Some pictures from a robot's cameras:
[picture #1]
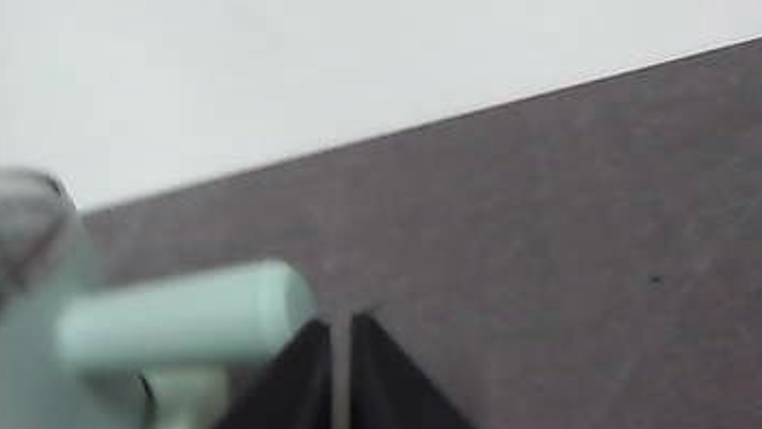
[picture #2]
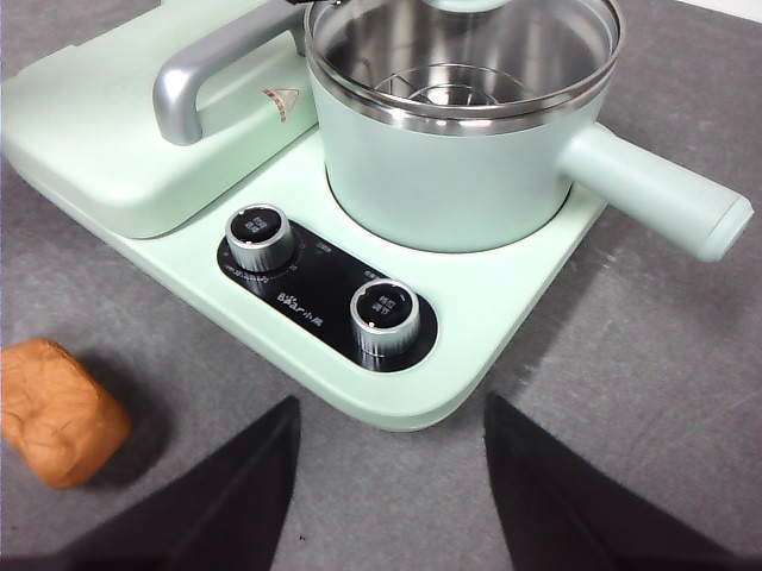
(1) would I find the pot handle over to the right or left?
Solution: right
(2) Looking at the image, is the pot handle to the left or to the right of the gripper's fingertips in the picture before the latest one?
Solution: left
